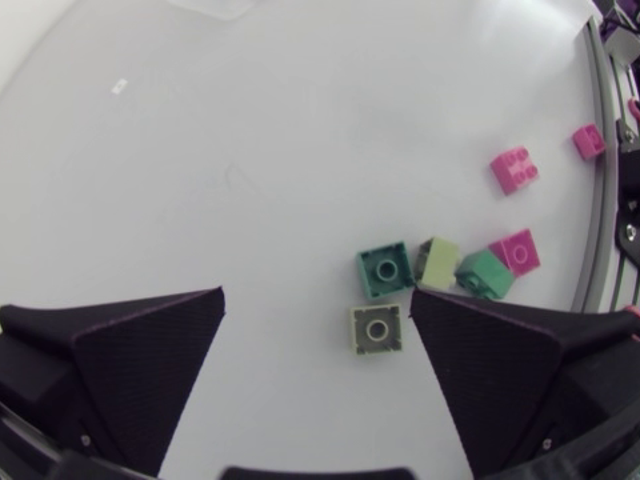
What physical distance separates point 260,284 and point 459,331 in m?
0.15

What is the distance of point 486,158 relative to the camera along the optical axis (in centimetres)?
22.3

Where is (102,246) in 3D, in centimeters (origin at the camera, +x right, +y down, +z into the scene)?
(-19.0, 0.9, 21.4)

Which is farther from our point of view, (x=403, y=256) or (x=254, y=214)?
(x=254, y=214)

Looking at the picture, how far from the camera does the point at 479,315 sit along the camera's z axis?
66mm

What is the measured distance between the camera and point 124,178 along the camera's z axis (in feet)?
0.74

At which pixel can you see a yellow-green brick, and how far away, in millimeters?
(438, 262), 178 millimeters

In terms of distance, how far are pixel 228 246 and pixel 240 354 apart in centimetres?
7.9

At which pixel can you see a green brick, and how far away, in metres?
(484,275), 0.175 metres

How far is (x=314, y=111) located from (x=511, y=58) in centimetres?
24.4

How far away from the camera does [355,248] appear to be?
21.2 cm

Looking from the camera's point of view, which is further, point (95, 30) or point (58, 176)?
point (95, 30)

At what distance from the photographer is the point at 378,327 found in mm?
184

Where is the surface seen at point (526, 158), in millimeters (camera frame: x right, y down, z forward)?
(170, -64, 200)

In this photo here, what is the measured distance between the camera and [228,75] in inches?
9.49

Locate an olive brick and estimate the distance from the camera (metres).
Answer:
(378, 328), 0.184 metres

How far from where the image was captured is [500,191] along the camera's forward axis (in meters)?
0.22

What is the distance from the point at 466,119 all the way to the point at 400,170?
0.281 feet

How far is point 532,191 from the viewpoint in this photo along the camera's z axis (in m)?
0.22

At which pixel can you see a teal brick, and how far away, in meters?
[384,271], 0.192 meters

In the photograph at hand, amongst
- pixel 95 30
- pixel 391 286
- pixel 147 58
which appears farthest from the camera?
pixel 95 30
